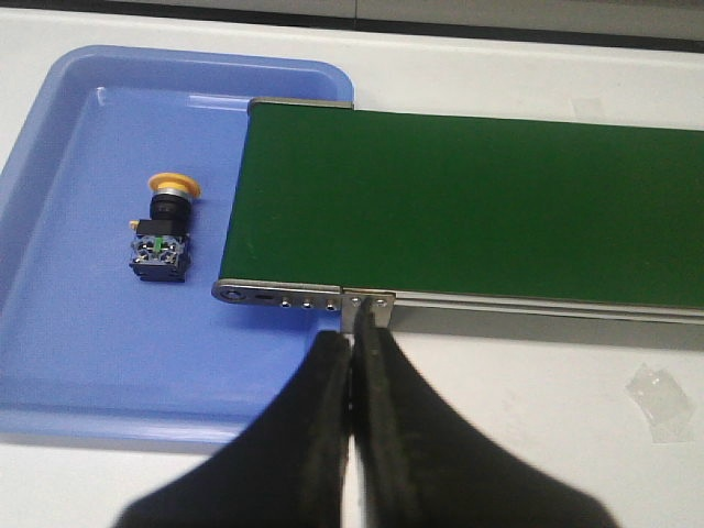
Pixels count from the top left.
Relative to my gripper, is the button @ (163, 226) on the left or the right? left
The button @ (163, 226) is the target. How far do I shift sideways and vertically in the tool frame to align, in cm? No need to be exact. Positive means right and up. (-13, -5)
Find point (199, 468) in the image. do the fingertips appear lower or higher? Higher
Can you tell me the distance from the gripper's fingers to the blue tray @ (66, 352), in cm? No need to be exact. 32
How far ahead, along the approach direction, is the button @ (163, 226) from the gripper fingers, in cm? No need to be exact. 27
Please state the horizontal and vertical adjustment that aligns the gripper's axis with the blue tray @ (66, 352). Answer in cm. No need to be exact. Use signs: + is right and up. (-19, -13)
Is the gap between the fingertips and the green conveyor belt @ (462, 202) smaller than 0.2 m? No
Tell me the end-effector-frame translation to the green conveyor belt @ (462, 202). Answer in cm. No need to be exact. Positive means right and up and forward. (8, -3, 26)
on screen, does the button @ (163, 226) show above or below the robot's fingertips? Above
